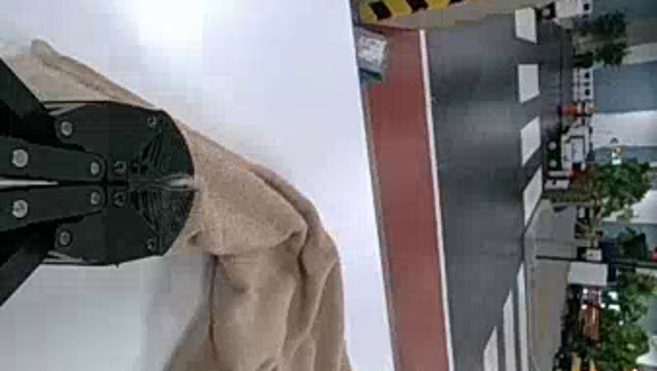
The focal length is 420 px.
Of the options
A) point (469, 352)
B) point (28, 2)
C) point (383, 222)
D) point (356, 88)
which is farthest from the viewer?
point (469, 352)

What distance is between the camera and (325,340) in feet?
1.517

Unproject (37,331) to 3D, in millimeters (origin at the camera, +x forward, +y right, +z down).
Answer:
(273, -188, 94)

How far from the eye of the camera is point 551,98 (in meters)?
9.115

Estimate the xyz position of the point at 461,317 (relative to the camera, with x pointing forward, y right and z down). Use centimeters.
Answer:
(372.0, 118.3, 117.4)

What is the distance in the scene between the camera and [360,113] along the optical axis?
22.71 inches

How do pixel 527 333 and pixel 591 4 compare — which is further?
pixel 591 4

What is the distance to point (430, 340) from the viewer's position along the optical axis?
306.8 cm

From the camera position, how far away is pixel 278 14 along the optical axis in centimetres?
44.6

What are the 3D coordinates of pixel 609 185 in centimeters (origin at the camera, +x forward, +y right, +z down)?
(800.3, 543.2, -0.1)

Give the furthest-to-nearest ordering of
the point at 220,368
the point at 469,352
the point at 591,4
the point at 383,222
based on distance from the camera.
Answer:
the point at 591,4 → the point at 469,352 → the point at 383,222 → the point at 220,368

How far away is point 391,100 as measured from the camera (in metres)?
2.521

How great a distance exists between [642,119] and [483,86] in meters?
11.091

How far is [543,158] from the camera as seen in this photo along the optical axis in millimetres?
8180

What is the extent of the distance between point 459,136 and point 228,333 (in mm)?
3582

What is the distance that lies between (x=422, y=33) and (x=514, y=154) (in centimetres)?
342.2

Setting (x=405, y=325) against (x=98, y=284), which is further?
(x=405, y=325)

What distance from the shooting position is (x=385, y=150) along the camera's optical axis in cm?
245.0

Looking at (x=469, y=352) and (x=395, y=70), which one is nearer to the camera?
(x=395, y=70)

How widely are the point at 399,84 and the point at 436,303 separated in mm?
1655

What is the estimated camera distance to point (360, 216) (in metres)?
0.582

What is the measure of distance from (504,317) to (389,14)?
437.0 centimetres

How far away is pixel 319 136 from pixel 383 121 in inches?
78.03
